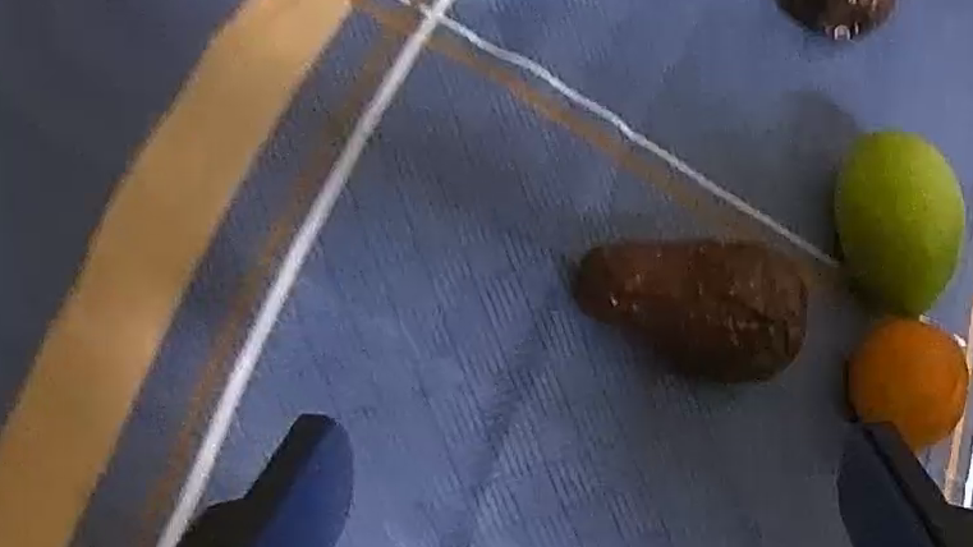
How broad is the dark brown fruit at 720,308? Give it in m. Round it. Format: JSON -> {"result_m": 0.03}
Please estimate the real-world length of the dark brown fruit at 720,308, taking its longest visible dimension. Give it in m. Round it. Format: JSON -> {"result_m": 0.05}
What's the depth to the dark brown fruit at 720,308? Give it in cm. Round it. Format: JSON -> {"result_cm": 17}
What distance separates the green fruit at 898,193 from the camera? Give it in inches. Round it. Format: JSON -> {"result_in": 8}
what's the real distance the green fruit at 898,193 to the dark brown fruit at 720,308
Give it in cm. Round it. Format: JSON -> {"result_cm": 6}
